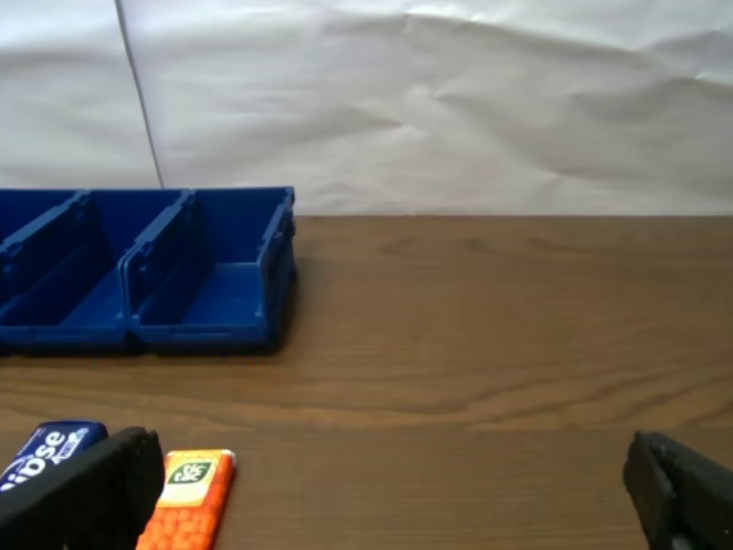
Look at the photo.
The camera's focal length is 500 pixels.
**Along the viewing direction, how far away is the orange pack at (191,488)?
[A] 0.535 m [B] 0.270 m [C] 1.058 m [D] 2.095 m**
B

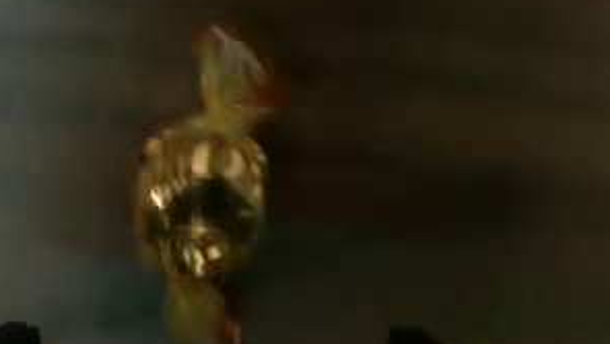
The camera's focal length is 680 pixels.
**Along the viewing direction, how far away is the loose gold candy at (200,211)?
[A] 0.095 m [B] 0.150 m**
A

